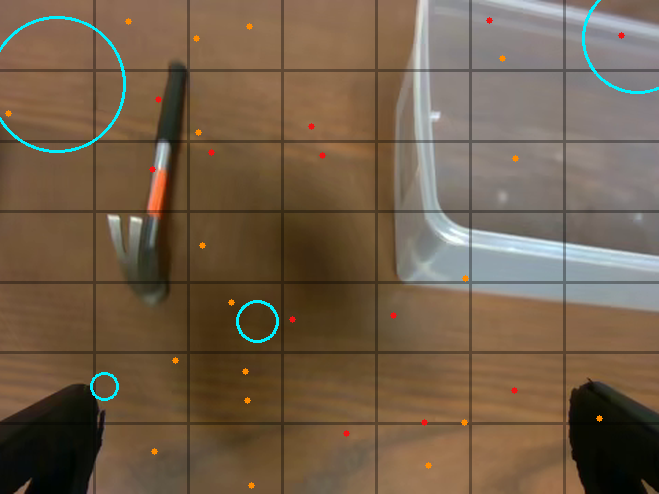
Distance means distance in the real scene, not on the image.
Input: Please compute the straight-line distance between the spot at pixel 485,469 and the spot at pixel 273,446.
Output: approx. 12.5 centimeters
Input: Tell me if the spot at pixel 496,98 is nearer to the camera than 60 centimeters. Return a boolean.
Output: true
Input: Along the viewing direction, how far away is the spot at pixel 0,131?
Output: approx. 30.8 centimeters
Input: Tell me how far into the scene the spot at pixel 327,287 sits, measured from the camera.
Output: approx. 29.3 centimeters
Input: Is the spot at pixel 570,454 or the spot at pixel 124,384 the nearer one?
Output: the spot at pixel 570,454
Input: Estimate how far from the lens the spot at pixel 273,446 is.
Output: approx. 24.9 centimeters
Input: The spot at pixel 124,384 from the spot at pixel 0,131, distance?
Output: approx. 19.6 centimeters
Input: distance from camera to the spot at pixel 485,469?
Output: approx. 25.8 centimeters
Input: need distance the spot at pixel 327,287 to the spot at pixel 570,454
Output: approx. 21.4 centimeters
